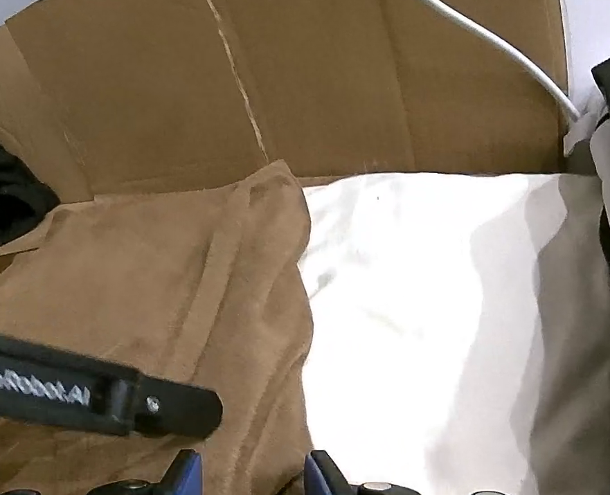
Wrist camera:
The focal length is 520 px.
straight-line distance the white sheet at 436,302 to pixel 517,72 = 17.6 cm
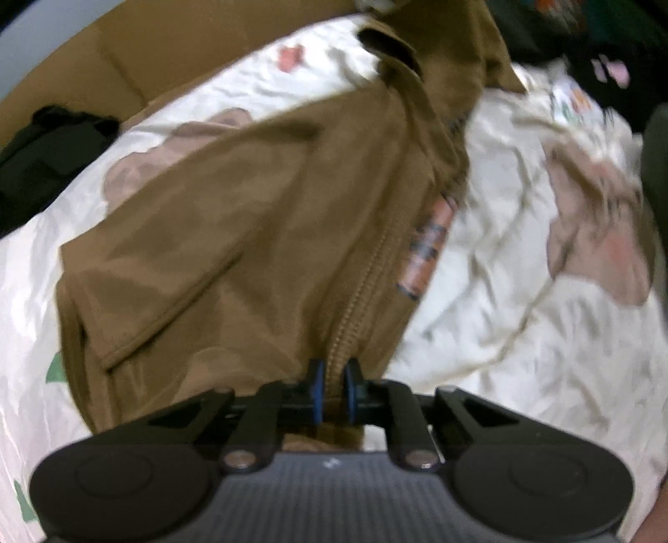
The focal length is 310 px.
straight-line distance the brown hoodie at 251,234 to the cream bedsheet at 522,318 = 20.6 cm
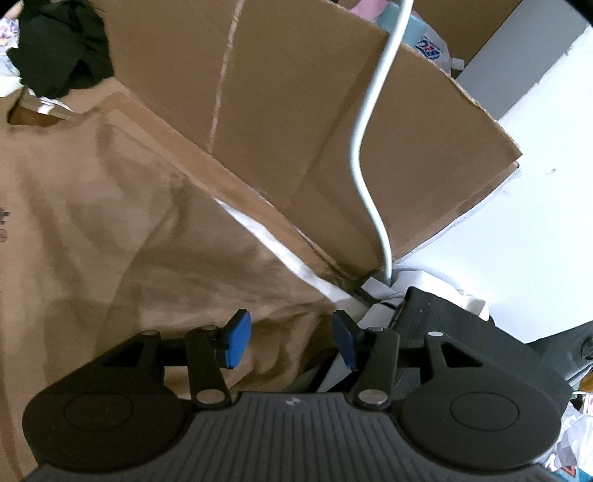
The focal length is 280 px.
straight-line distance pixel 494,428 to the cardboard wall at 296,111 = 23.6 cm
